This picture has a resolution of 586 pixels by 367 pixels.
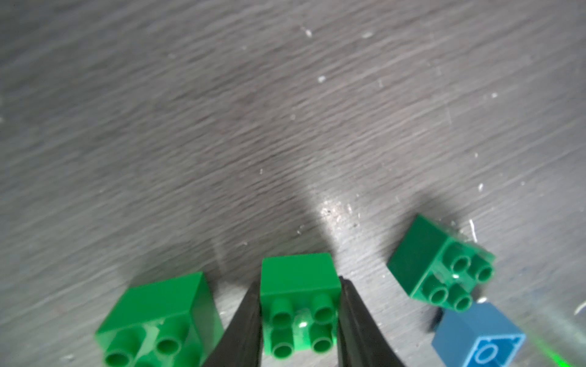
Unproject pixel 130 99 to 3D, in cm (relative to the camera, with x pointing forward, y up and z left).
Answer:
(6.6, 2.3, 5.5)

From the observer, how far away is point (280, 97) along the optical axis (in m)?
0.074

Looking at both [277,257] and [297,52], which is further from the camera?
[277,257]

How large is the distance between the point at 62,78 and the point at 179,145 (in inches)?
1.40

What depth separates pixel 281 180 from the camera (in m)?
0.084

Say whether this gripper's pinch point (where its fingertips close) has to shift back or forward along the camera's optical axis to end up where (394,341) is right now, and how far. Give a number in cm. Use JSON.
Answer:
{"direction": "forward", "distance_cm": 3.4}

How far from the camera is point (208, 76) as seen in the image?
0.224 ft

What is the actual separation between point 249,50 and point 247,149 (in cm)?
3.1

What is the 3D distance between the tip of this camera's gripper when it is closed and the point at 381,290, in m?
0.050

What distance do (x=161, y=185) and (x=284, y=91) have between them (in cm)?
5.6

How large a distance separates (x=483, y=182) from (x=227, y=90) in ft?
0.413

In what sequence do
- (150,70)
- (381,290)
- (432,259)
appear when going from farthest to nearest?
(381,290) → (432,259) → (150,70)

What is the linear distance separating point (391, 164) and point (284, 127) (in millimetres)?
50

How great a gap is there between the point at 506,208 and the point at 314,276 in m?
0.113

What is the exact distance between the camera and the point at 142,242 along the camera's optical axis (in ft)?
0.267

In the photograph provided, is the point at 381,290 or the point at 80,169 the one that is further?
the point at 381,290

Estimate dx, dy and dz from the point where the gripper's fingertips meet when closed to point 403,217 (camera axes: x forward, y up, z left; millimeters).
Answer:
(6, 32, -51)

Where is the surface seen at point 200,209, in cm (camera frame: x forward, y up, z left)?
(8.2, -1.2, 3.9)

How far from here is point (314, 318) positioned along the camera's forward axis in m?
0.078

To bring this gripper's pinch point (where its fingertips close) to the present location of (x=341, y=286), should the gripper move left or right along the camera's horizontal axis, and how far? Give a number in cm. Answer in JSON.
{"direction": "right", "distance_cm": 1.8}

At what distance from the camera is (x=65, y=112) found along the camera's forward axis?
0.064 meters

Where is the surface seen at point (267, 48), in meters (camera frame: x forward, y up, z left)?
(0.069, 0.040, 0.010)

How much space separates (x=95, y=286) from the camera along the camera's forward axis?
0.083 metres

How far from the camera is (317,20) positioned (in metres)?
0.069

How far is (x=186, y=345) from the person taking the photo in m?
0.075

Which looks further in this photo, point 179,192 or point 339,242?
point 339,242

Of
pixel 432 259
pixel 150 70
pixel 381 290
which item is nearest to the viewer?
pixel 150 70
